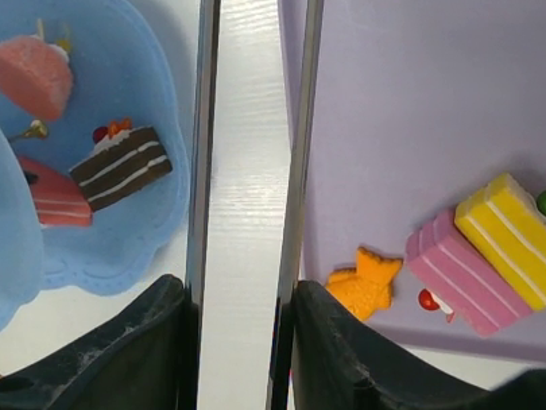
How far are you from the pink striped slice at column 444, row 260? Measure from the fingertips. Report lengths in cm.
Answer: about 16.6 centimeters
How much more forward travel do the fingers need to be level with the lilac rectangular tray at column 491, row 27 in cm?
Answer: about 15.3 centimeters
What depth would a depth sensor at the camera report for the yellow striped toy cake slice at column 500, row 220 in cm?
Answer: about 26.3 centimeters
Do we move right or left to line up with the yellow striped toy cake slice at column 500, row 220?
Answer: right
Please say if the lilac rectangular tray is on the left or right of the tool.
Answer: right
